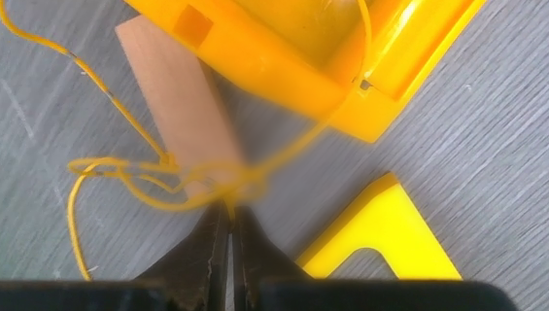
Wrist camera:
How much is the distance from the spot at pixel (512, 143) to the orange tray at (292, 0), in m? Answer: 0.097
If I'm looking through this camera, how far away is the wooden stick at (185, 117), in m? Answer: 0.160
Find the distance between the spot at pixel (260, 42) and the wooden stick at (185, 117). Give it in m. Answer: 0.073
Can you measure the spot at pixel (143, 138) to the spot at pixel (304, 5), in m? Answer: 0.084
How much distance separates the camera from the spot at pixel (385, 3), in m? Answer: 0.123
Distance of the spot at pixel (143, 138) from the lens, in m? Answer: 0.176
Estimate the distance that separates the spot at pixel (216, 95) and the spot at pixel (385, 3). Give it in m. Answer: 0.070
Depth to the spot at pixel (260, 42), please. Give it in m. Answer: 0.095
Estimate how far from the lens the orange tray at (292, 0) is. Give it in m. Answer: 0.157
